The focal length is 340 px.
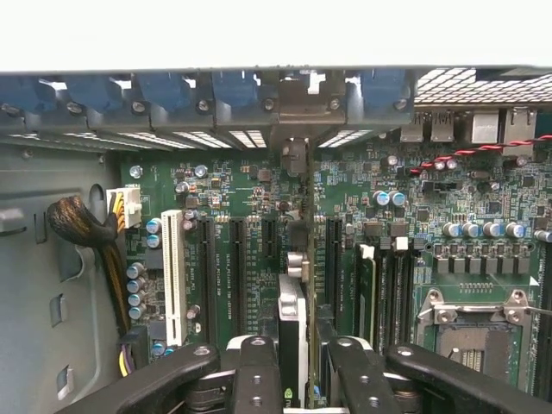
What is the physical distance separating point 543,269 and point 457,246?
61 mm

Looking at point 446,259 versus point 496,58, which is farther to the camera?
point 446,259

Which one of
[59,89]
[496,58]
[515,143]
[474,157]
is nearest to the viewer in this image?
[496,58]

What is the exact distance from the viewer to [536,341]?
0.742ft

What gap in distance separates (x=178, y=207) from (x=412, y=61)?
0.180 meters

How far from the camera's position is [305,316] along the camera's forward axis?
0.142 metres

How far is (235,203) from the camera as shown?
0.218 metres

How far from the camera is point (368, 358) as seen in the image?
0.322ft

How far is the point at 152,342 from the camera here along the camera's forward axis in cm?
22.5

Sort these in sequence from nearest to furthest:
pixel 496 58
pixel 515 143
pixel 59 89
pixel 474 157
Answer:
1. pixel 496 58
2. pixel 59 89
3. pixel 515 143
4. pixel 474 157

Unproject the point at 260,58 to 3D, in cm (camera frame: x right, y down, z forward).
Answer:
(-0.3, -2.9, 6.4)

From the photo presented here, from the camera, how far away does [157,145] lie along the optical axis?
173 mm

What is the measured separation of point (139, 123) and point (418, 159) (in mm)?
171

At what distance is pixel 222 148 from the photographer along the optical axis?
0.702 ft

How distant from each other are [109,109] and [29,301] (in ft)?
0.336

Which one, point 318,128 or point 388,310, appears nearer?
point 318,128

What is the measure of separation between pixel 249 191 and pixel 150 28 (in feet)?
0.510

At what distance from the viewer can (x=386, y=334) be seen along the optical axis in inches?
8.84

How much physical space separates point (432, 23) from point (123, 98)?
8.6cm

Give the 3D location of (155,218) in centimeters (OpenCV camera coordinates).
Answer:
(-7.7, 0.5, 21.7)

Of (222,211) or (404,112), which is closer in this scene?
(404,112)

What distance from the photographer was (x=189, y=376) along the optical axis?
0.286 ft

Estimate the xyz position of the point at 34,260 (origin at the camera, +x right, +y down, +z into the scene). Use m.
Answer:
(-0.108, 0.022, 0.151)
